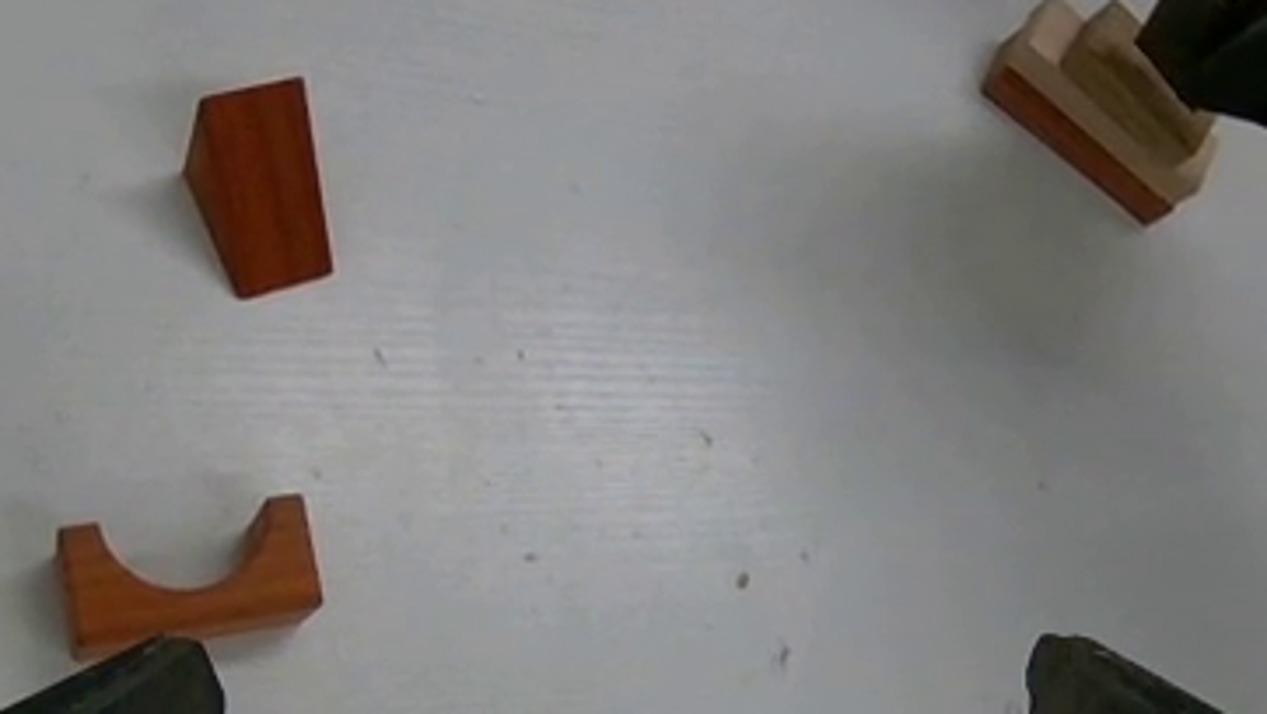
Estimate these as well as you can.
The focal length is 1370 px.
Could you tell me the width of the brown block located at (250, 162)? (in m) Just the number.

0.033

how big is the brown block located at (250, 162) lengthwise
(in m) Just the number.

0.055

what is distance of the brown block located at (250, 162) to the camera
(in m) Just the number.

0.365

